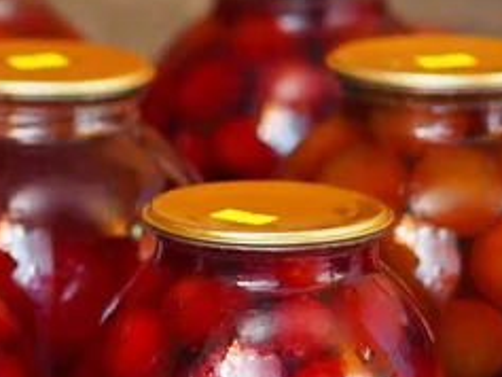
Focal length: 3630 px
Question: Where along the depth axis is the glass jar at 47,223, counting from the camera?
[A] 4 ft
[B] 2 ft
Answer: A

